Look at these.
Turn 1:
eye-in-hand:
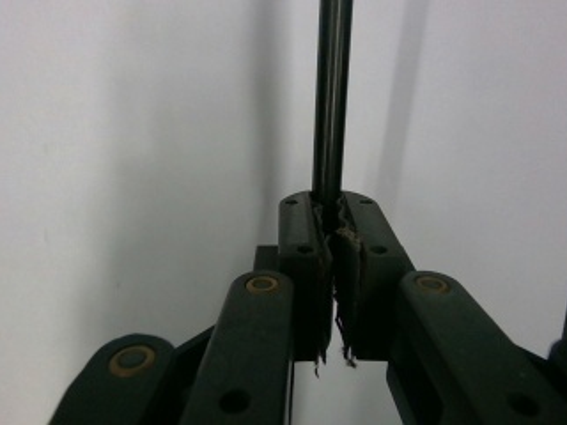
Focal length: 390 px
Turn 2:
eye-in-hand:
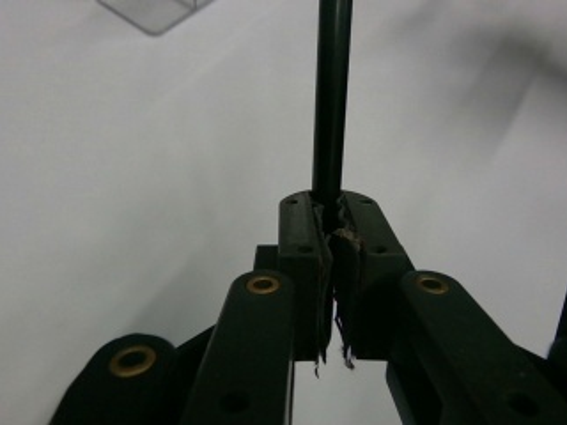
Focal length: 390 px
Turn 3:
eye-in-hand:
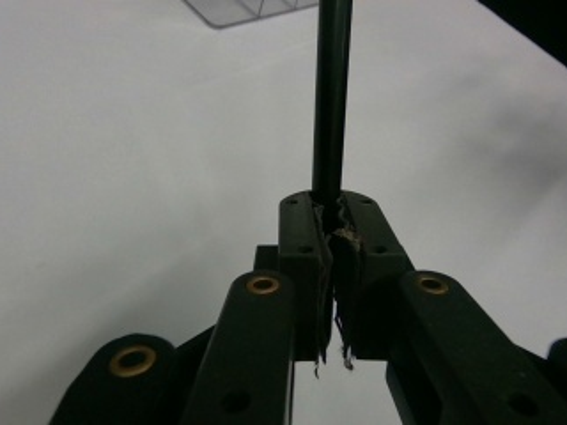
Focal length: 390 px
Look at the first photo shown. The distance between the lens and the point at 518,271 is 14.9cm.
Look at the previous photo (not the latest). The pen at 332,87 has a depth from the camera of 9.8cm.
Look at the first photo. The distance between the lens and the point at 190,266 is 15.9cm.
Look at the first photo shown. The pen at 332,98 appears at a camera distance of 9.6cm.
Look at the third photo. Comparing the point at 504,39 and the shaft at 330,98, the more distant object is the point at 504,39.
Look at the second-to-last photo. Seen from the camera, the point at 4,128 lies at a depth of 21.8cm.
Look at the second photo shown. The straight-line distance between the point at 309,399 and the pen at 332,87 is 14.4cm.
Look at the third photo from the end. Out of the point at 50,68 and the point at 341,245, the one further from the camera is the point at 50,68.
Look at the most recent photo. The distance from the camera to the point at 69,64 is 21.6cm.
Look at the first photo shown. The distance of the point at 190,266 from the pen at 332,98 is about 9.5cm.
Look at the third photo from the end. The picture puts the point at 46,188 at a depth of 16.2cm.
